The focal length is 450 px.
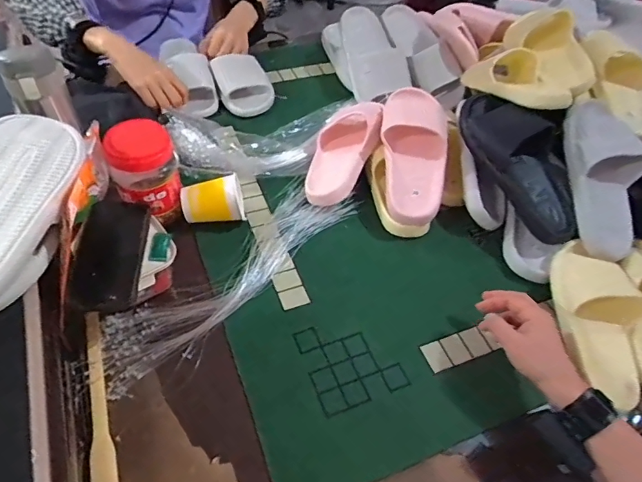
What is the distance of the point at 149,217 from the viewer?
0.599 metres

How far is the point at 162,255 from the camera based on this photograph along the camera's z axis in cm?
57.9

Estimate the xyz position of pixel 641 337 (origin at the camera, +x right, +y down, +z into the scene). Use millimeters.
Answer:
(432, 130, 604)

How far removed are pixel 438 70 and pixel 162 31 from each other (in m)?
0.631

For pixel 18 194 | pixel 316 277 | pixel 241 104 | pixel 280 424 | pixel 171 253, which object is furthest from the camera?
pixel 241 104

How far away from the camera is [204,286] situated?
0.627 metres

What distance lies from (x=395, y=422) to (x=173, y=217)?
0.418 metres

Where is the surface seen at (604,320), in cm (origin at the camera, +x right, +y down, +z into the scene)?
(39.1, 10.9, 61.6)

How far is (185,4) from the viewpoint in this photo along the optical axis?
102.3 cm

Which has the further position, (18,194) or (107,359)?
(107,359)

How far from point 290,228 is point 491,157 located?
0.331 metres

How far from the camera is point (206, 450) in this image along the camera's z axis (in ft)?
1.632

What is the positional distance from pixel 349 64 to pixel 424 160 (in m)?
0.321

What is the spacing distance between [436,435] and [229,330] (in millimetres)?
283

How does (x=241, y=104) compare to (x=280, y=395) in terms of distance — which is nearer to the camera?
(x=280, y=395)

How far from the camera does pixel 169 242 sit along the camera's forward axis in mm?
589

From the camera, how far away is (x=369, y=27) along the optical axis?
0.922 m

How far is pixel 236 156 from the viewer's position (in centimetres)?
74.8

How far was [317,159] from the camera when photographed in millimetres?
768

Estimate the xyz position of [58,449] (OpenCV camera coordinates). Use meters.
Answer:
(-0.251, 0.199, 0.426)

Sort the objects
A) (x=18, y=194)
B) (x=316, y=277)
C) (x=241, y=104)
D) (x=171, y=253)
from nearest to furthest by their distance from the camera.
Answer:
1. (x=18, y=194)
2. (x=171, y=253)
3. (x=316, y=277)
4. (x=241, y=104)

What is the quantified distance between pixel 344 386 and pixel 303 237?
0.238 meters

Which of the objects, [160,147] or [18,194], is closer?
[18,194]
